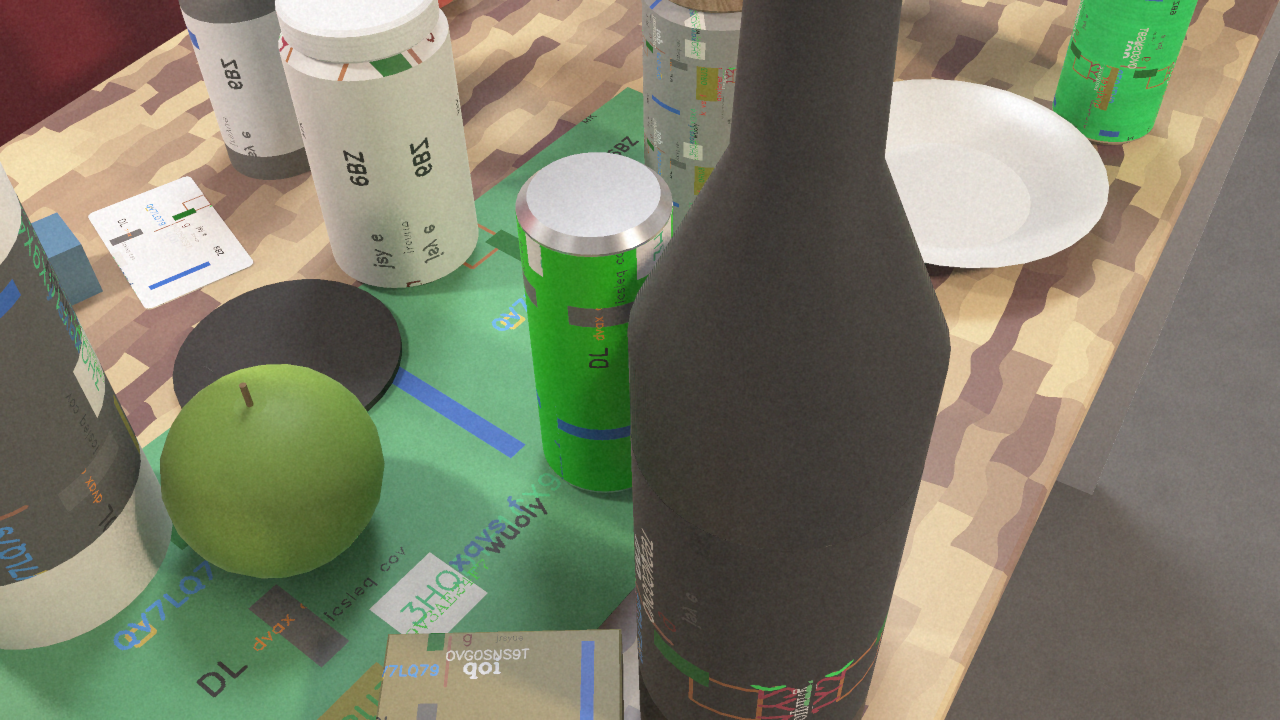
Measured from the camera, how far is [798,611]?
30.7 cm

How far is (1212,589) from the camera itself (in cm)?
133.0

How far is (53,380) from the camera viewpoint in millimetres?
385

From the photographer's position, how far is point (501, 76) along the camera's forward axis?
2.273 feet

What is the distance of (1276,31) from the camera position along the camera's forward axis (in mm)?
979

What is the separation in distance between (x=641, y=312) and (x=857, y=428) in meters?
0.057

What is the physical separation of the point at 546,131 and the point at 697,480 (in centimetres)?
41.1

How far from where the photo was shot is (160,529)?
464 millimetres

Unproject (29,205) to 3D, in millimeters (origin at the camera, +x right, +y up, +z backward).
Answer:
(-312, 79, -619)

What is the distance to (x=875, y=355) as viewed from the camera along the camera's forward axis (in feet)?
0.838

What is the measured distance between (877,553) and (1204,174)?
93.3 cm

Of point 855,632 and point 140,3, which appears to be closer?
point 855,632

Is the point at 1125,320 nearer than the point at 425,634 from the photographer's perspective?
No

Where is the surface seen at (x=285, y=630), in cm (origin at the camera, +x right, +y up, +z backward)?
(-13.0, -9.9, -44.5)

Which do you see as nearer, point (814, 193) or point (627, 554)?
point (814, 193)

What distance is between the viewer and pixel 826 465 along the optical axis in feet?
0.867

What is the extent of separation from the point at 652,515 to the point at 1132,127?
0.437 m
